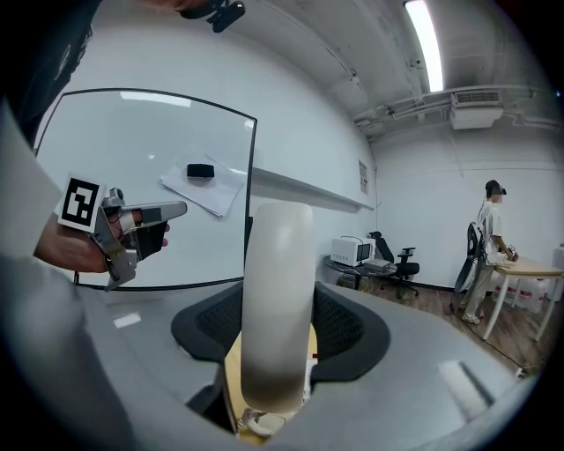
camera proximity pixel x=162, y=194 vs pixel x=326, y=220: pixel x=162, y=194
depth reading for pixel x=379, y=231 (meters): 2.3
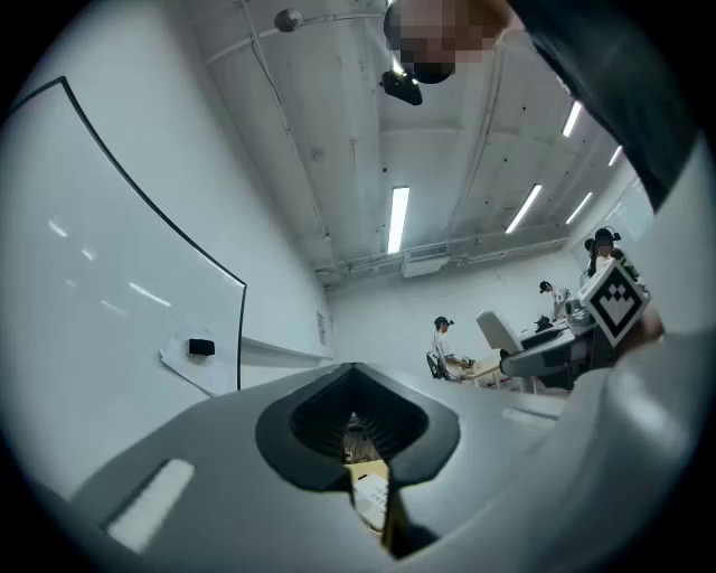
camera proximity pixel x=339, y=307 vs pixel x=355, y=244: pixel x=355, y=244
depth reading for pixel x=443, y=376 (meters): 2.0
